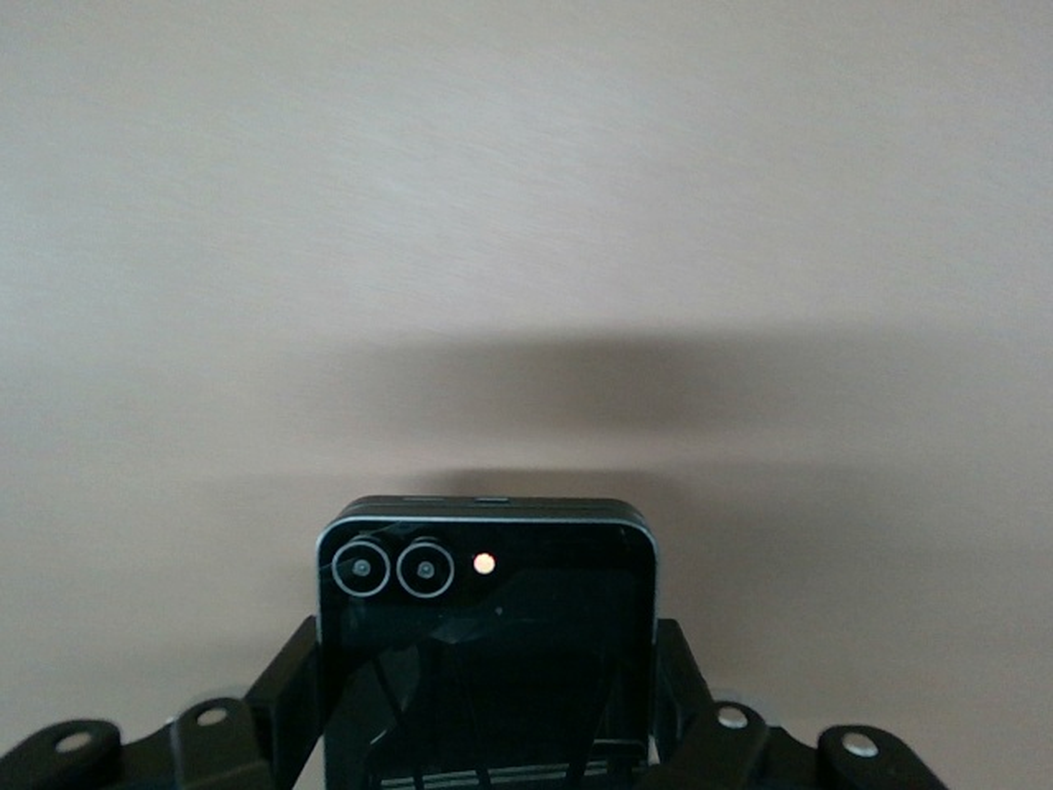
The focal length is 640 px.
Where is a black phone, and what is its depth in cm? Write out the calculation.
Location: (487, 624)
Edge pixels: (320, 643), (654, 643)
Apparent size = 654 - 320 = 334 px
Physical size: about 7.0 cm
Distance from the camera = focal length * physical size / apparent size = 640 * 7.0 / 334 = 13.4 cm
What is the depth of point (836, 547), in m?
0.200
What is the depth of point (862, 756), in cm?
9.7
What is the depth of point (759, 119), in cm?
17.8
